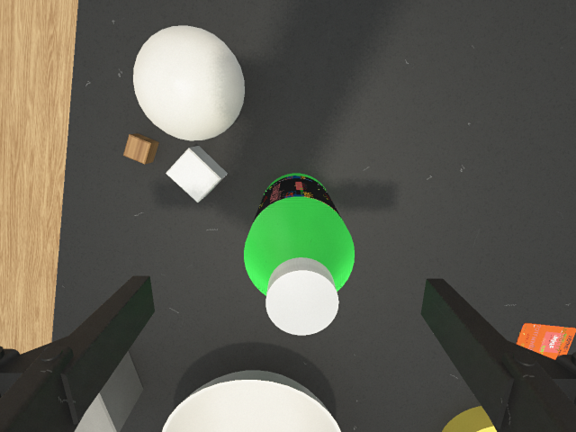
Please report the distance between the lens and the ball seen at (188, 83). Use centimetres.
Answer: 19.2cm.
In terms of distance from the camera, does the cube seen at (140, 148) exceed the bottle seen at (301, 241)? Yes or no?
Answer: Yes.
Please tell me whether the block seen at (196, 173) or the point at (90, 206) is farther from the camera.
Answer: The point at (90, 206).
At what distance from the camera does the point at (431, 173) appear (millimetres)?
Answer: 278mm.
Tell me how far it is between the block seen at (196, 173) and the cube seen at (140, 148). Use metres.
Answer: 0.051m.
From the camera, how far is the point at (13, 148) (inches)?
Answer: 39.2in.
